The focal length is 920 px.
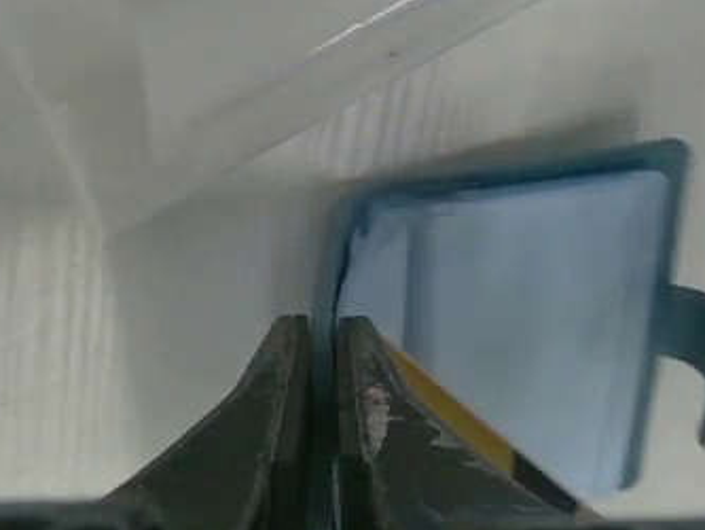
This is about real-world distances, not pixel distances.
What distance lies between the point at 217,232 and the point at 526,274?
8.0cm

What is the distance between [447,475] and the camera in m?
0.08

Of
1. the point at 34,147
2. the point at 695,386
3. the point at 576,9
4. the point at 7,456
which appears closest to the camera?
the point at 34,147

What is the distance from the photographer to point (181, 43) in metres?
0.16

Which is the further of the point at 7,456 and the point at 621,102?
the point at 621,102

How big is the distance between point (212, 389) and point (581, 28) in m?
0.11

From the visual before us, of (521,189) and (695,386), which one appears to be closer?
(521,189)

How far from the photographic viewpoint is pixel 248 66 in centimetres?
16.9

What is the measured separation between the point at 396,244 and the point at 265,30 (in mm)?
56

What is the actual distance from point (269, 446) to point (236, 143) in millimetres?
95

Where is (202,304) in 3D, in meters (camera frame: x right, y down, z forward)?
(-0.031, 0.008, 0.186)

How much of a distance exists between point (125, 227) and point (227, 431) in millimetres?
85

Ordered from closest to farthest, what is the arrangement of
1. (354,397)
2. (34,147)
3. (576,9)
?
(354,397) → (34,147) → (576,9)

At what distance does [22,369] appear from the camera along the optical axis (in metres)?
0.17

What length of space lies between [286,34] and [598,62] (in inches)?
3.16

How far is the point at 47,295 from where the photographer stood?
0.17 meters

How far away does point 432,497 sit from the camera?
7.8cm

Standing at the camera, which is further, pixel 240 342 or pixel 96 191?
pixel 240 342

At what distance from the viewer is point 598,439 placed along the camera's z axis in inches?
9.95

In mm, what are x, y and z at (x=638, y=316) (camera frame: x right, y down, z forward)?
(76, 13, 245)

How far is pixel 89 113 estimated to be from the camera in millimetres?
159

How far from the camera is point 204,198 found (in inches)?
6.95

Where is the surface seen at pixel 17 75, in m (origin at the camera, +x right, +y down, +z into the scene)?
(-0.056, -0.032, 0.150)
